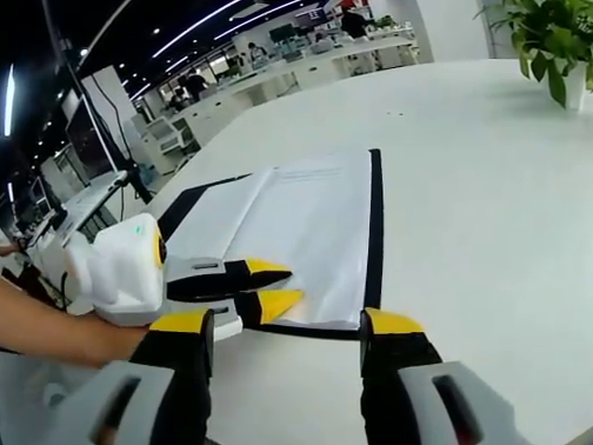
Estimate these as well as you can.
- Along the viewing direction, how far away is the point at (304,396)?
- 16.7cm
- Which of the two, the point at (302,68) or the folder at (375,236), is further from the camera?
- the point at (302,68)
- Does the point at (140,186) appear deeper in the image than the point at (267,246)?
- yes
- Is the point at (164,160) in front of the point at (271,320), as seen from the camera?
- no
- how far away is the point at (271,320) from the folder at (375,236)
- 14.3cm
